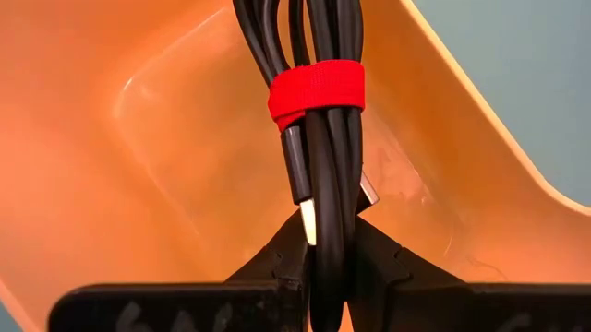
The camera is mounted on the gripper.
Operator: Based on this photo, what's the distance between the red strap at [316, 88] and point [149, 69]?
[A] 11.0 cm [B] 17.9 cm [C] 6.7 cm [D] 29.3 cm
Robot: [A] 11.0 cm
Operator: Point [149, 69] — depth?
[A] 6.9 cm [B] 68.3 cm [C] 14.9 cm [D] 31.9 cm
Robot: [C] 14.9 cm
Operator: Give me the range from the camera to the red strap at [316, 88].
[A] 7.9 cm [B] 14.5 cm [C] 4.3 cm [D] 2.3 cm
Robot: [A] 7.9 cm
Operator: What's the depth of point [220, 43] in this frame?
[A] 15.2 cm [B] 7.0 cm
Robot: [A] 15.2 cm
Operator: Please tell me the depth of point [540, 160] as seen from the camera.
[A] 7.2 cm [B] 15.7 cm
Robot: [B] 15.7 cm
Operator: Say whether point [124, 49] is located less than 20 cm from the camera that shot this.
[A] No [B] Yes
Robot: [B] Yes
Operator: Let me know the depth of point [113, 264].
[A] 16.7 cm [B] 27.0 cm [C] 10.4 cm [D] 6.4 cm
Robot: [C] 10.4 cm
